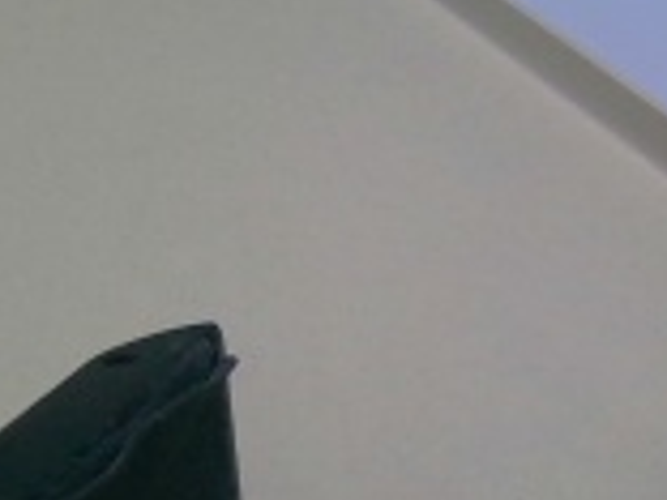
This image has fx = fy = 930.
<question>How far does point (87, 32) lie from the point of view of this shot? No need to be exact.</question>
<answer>0.27 m</answer>
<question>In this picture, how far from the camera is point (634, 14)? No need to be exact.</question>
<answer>0.31 m</answer>
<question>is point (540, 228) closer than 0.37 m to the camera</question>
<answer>Yes</answer>
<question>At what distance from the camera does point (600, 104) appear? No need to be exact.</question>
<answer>0.25 m</answer>
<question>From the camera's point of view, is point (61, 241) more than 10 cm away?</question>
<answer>Yes</answer>
